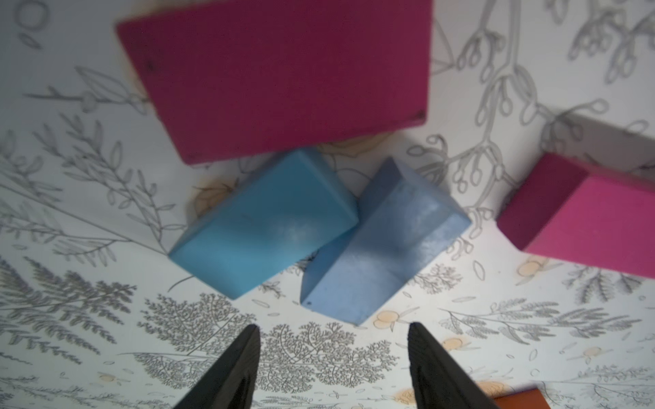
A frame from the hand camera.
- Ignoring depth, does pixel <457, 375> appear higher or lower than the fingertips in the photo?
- Lower
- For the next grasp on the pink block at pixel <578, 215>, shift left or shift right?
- Right
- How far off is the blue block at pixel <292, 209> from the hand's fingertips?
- 2.3 inches
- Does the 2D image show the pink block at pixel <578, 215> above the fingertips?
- Yes
